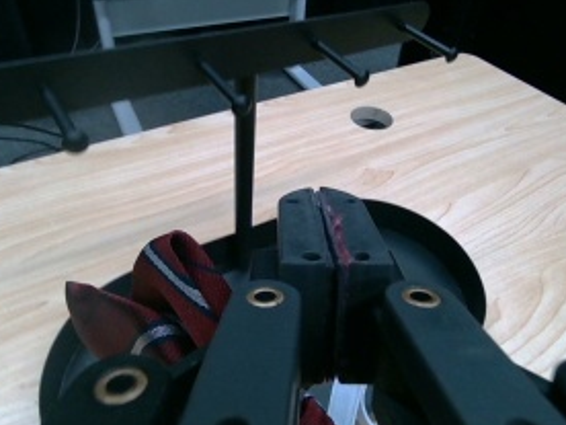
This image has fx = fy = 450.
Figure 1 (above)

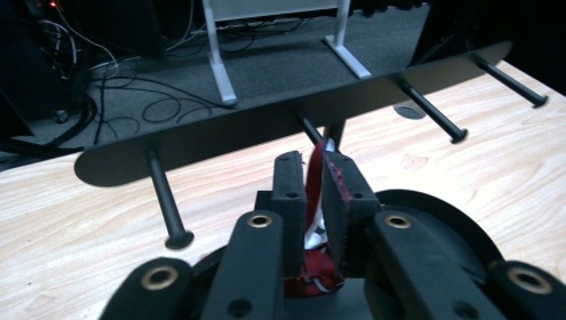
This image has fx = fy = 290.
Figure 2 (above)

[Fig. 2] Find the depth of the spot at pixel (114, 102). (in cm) 142.3 cm.
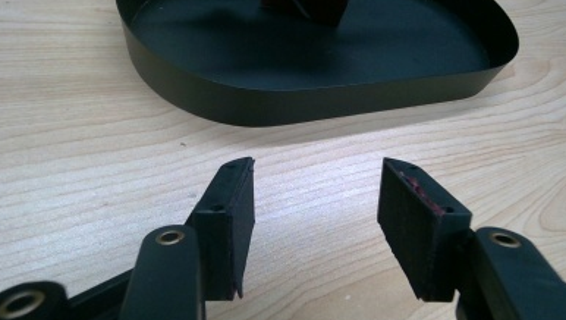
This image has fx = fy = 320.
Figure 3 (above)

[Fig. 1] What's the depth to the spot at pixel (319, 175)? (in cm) That's 43.9 cm.
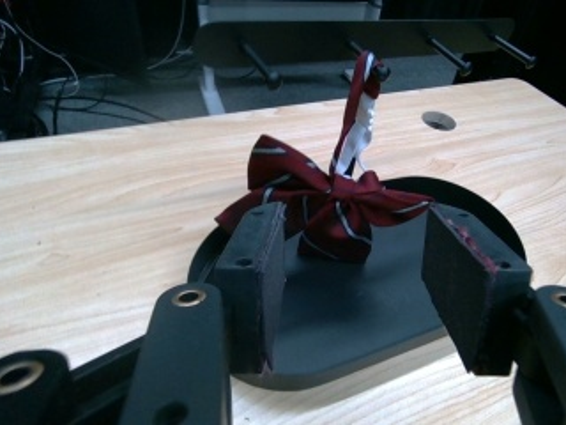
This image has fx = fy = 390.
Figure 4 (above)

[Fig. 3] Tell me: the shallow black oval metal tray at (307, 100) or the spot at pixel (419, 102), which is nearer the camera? The shallow black oval metal tray at (307, 100) sits closer.
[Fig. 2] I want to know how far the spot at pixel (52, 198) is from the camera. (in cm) It's 31.9 cm away.
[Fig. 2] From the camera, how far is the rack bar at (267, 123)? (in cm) I'd estimate 12.9 cm.
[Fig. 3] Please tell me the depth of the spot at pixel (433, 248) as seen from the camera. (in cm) 7.3 cm.
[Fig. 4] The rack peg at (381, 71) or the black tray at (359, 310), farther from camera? The black tray is the farther one.
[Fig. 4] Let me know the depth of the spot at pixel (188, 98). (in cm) Roughly 173.4 cm.
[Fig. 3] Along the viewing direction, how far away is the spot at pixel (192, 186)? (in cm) Maybe 15.7 cm.
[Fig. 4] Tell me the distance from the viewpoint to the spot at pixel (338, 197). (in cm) 26.7 cm, roughly.
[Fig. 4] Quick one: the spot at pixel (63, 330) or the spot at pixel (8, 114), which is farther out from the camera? the spot at pixel (8, 114)
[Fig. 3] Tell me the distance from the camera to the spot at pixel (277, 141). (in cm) I'd estimate 18.2 cm.
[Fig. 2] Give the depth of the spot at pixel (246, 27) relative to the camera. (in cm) I'd estimate 193.7 cm.
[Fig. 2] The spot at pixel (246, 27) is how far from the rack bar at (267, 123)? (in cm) That's roughly 202.4 cm.
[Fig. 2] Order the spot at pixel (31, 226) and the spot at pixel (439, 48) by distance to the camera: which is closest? the spot at pixel (31, 226)
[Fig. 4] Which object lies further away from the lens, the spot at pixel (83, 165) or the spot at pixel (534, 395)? The spot at pixel (83, 165) is the more distant one.
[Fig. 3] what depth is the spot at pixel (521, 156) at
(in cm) Close to 21.7 cm.
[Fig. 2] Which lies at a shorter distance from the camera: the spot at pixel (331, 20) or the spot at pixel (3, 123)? The spot at pixel (3, 123) is in front.
